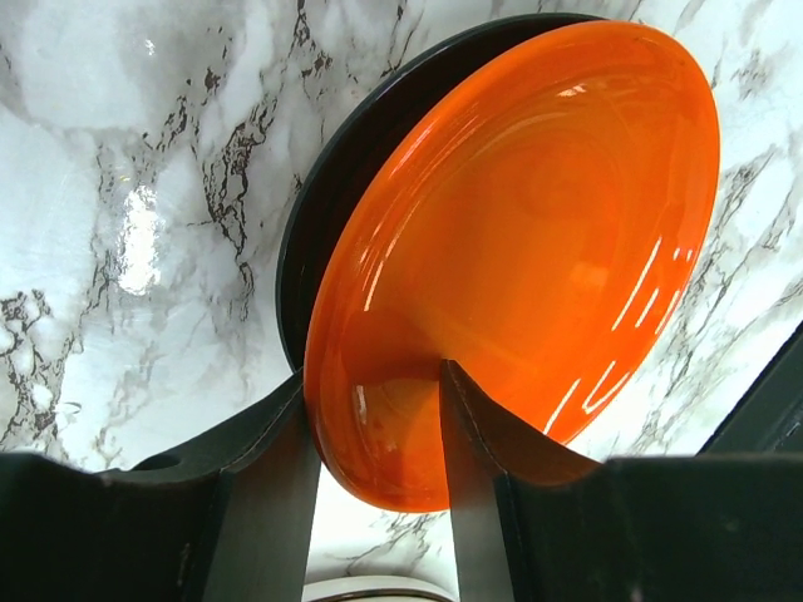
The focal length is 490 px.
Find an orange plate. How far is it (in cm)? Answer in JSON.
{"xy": [522, 241], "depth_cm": 15.1}
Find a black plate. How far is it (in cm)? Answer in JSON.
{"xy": [366, 138], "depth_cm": 13.6}
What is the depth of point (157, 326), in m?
0.153
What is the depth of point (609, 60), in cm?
11.4
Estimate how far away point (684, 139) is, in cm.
14.3
